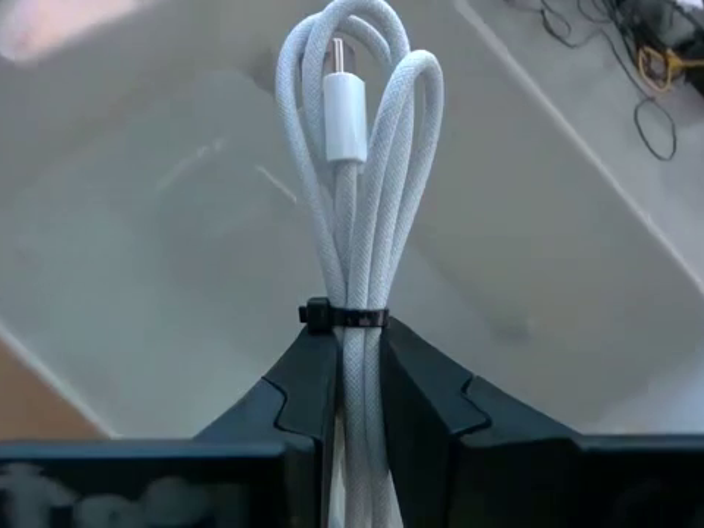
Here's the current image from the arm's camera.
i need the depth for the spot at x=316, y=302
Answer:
around 0.099 meters
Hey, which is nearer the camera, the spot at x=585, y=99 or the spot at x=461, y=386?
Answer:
the spot at x=461, y=386
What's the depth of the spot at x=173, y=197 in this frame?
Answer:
around 0.161 meters
